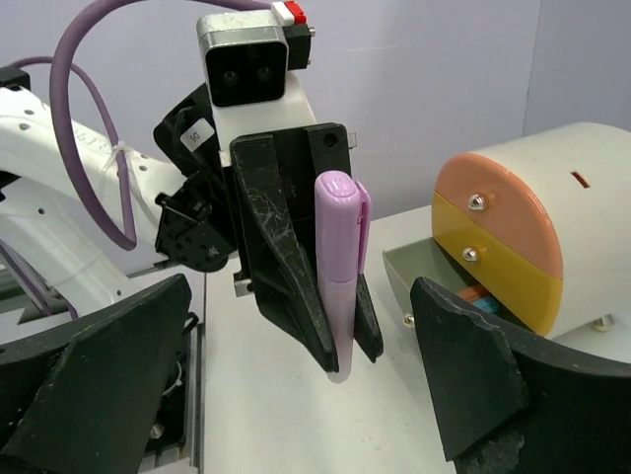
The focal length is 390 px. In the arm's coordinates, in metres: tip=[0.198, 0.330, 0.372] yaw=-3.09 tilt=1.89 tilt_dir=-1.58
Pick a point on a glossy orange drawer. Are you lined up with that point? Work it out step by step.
Glossy orange drawer: pixel (498, 202)
Where the gripper would land if lowered straight down: (312, 345)
Offset right in the image ≈ 0.185 m
Offset up in the image ≈ 0.254 m
Image right, in the arm's axes = (cos(yaw), sin(yaw)) = (cos(-3.09), sin(-3.09)) = (-0.999, -0.052)
Image up, in the arm's axes = (-sin(yaw), cos(yaw)) = (0.052, -0.999)
Move = offset right · image right + offset up · image up = 0.185 · (-0.999, -0.052) + 0.254 · (0.052, -0.999) = (-0.172, -0.263) m
Target = tip + move = (0.198, 0.330) + (-0.172, -0.263) = (0.026, 0.067) m
Distance to move = √((-0.172)² + (-0.263)²) = 0.314 m
Lined up (within 0.02 m)? 0.314 ≥ 0.02, so no
